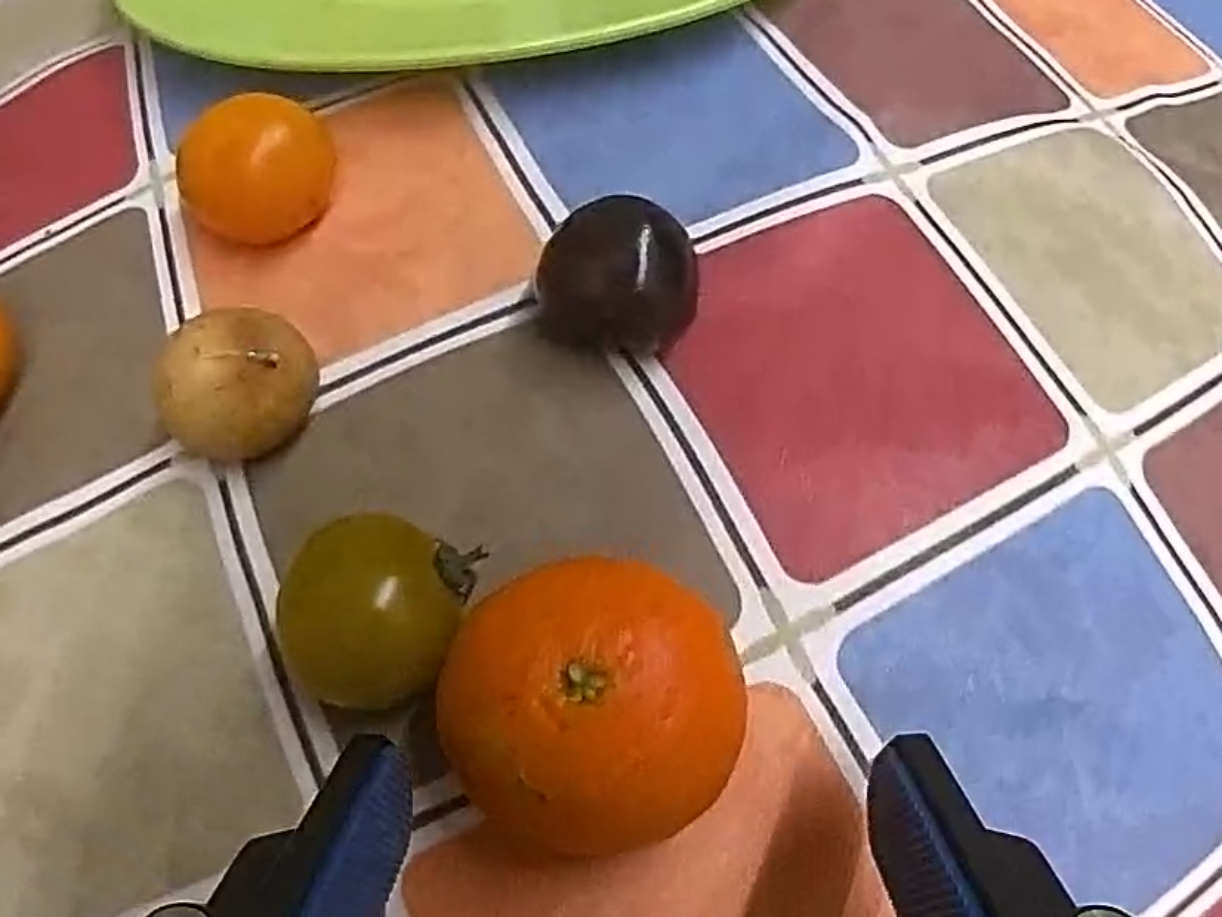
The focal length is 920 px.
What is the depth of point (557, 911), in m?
0.123
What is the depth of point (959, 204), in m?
0.186
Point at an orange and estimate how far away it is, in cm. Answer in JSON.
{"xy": [593, 706], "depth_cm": 10.6}
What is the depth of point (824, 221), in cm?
18.1
